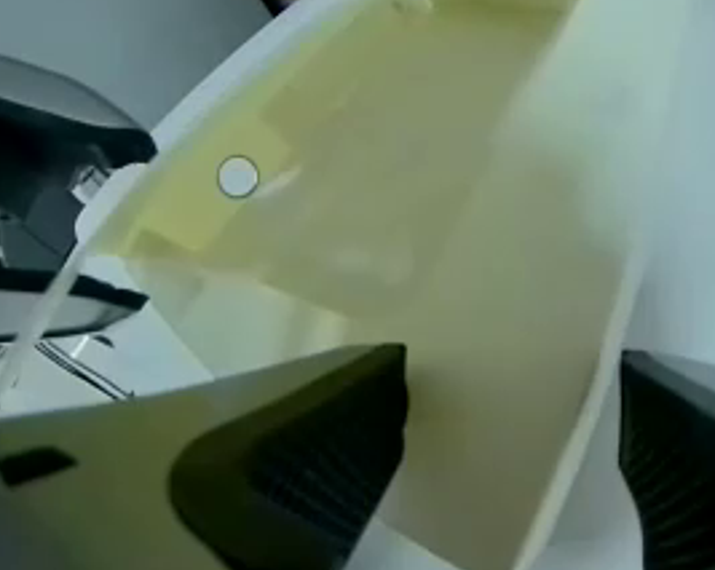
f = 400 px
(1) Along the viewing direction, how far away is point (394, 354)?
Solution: Point (394, 354) sits about 10.8 cm away.
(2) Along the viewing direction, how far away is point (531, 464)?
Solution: Point (531, 464) sits about 9.1 cm away.
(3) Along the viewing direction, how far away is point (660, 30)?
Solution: Point (660, 30) sits about 9.0 cm away.
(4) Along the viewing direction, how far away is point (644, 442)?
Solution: Point (644, 442) sits about 7.5 cm away.
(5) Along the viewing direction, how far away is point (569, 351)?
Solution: Point (569, 351) sits about 9.3 cm away.
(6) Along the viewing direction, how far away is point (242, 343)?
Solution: Point (242, 343) sits about 14.7 cm away.
